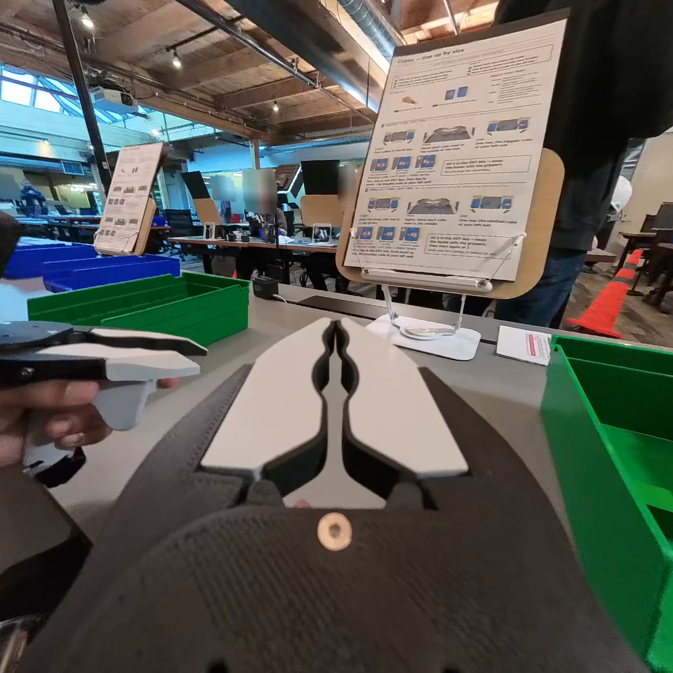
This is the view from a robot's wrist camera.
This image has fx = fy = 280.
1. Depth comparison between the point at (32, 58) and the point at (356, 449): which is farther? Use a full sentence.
Of the point at (32, 58) and the point at (356, 449), the one with the larger depth is the point at (32, 58).
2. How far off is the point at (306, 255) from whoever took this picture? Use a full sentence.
The range from the camera to the point at (306, 255) is 232.7 cm.
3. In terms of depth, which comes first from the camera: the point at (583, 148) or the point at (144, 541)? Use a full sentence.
In this photo, of the point at (583, 148) and the point at (144, 541), the one closer to the camera is the point at (144, 541).
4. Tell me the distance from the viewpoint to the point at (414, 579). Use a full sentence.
From the viewpoint of this photo, the point at (414, 579) is 4.5 cm away.
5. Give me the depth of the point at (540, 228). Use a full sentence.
The point at (540, 228) is at a depth of 41.8 cm.
